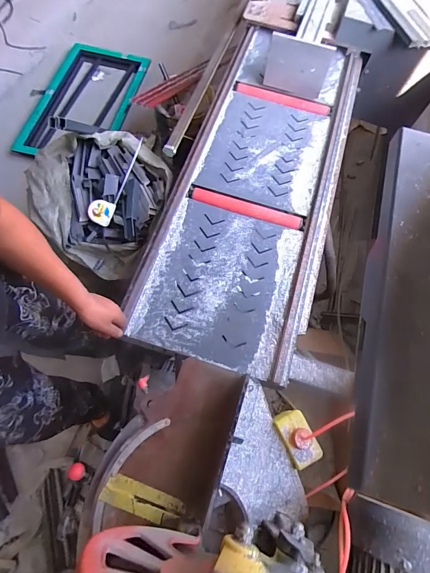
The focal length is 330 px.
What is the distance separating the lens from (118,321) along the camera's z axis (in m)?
0.669

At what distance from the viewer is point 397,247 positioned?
0.985ft

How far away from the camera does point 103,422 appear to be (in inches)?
48.70

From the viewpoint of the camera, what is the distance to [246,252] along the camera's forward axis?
845 millimetres

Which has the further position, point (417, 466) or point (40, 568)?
point (40, 568)

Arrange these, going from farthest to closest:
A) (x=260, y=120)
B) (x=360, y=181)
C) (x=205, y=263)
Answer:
(x=360, y=181) > (x=260, y=120) > (x=205, y=263)

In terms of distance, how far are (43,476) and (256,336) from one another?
3.394ft

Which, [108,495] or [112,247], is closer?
[108,495]

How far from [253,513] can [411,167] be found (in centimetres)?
61.3

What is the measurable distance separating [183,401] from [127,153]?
0.753 metres

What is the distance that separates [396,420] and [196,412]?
1.651 feet

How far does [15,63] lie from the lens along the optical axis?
2.140 metres

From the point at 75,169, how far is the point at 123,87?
1.406 meters

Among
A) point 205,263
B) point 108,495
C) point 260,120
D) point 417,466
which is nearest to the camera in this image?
point 417,466

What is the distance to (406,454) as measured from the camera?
0.781ft

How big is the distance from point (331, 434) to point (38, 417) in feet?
3.284

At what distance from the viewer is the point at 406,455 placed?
0.780 feet

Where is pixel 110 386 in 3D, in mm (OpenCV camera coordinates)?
(-436, 415, 1377)

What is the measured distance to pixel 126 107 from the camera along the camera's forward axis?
2.099 meters

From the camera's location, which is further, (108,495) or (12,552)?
(12,552)

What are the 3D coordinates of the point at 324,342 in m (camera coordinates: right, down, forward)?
(0.466, 0.236, 1.405)

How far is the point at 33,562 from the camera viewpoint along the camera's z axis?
44.19 inches

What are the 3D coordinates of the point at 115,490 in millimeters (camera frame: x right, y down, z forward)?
(-189, 388, 629)
